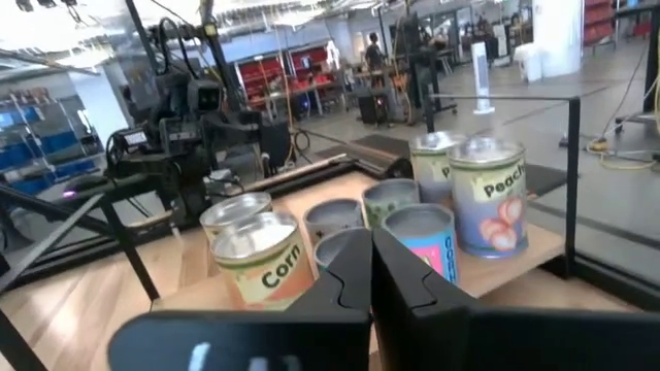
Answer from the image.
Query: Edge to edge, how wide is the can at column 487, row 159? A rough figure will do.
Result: around 6cm
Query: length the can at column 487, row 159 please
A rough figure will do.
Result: around 12cm
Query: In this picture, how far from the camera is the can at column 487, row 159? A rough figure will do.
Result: around 29cm
